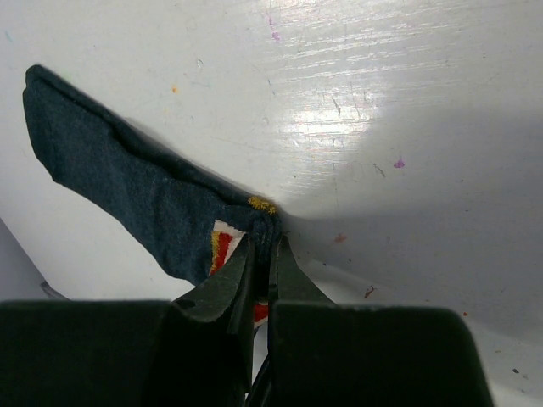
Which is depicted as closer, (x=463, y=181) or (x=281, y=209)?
(x=463, y=181)

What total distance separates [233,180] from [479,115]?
3.85 inches

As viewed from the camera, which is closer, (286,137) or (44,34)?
(286,137)

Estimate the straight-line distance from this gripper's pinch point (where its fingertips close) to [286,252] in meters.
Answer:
0.03

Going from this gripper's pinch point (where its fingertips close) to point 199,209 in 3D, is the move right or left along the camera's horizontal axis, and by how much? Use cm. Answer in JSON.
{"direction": "left", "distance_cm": 3.2}

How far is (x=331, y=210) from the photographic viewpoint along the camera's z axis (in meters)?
0.13

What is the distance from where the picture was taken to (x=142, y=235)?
20.0 cm

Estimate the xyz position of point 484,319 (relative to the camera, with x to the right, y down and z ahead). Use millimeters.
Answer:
(70, 40, 113)

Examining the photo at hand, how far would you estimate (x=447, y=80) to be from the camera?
0.08 m

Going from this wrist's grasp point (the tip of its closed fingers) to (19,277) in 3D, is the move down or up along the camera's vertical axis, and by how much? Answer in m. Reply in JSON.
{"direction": "down", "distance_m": 0.117}

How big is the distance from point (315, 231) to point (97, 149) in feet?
0.45

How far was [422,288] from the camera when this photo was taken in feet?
0.40

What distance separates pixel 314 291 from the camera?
0.276 ft

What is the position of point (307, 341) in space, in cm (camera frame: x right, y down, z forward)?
(0.3, 1.3, 3.1)

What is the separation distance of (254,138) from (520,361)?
0.12 metres

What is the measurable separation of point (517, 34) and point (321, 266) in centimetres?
10.4

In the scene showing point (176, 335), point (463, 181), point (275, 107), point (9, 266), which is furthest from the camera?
point (9, 266)

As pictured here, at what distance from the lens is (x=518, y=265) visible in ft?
0.32

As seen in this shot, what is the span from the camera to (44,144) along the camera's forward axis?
0.23m

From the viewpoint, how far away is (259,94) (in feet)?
0.39

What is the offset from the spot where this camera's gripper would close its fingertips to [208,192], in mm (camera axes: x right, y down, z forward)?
(-27, -23, 4)

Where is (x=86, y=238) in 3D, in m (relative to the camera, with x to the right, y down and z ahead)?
(-0.187, 0.036, 0.322)

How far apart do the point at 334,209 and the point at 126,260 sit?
227mm

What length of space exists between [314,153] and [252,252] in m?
0.04

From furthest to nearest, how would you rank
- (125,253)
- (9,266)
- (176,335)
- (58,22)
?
(9,266) → (125,253) → (58,22) → (176,335)

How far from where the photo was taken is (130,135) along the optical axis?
0.17 meters
